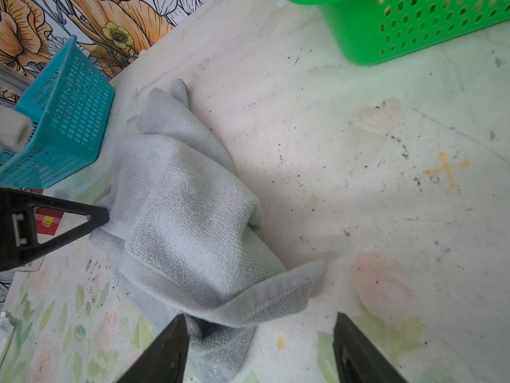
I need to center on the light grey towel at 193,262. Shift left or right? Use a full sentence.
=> From the hand's current position, the light grey towel at 193,262 is to the left.
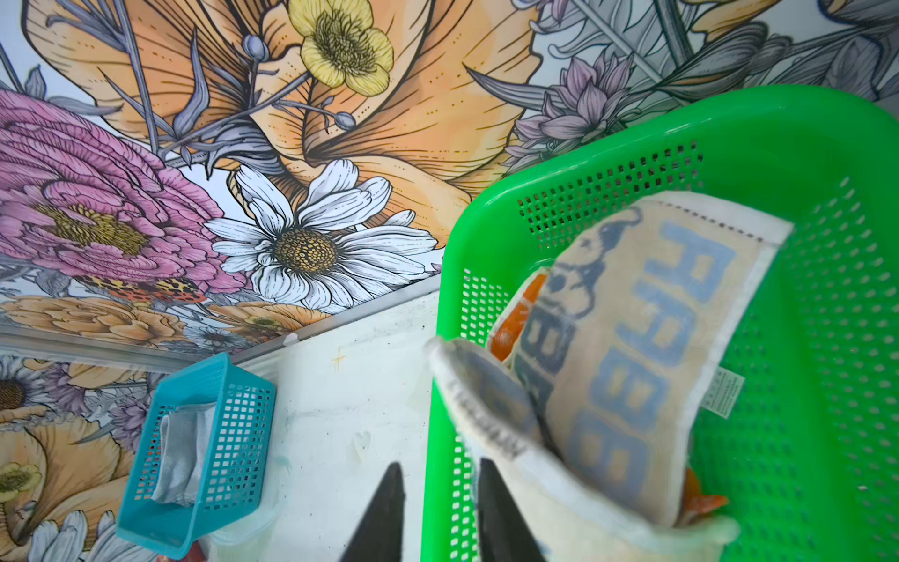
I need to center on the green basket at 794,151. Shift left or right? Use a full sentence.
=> From the hand's current position, the green basket at 794,151 is to the right.
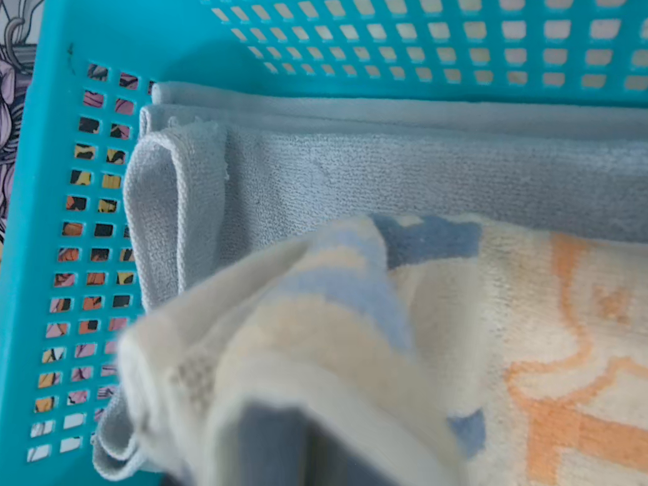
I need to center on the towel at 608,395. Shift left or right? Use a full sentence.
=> From the hand's current position, the towel at 608,395 is to the right.
